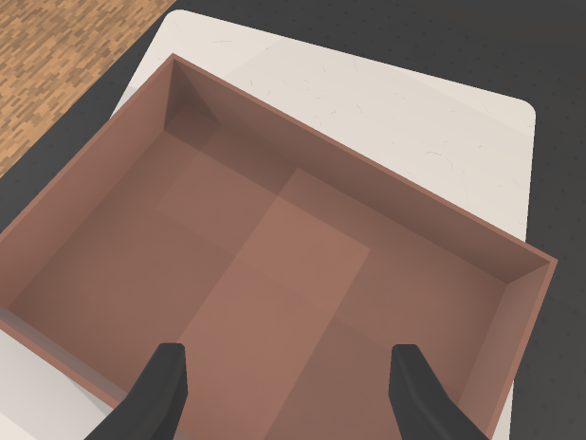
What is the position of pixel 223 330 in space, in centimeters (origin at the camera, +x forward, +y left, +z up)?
(27.7, 4.3, -6.8)

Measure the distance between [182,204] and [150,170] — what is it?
3.6 centimetres

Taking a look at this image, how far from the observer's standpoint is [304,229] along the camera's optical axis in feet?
1.01

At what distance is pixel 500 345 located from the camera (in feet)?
0.85

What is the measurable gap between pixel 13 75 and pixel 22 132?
211mm

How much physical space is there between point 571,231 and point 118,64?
1.185 ft

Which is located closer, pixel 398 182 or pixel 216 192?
pixel 398 182

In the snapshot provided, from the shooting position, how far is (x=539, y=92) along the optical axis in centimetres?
37.0

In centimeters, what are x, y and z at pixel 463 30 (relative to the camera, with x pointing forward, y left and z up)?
(39.2, -14.7, 16.4)

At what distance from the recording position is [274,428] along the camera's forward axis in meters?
0.26

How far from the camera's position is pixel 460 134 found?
1.143 feet

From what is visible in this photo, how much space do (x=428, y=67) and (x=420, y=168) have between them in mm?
97

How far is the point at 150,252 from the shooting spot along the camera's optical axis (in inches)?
11.55

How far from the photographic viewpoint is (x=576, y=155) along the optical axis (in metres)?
0.35

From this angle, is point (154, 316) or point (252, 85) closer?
point (154, 316)

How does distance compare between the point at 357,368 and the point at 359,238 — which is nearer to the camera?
the point at 357,368

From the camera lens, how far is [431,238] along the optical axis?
0.30m
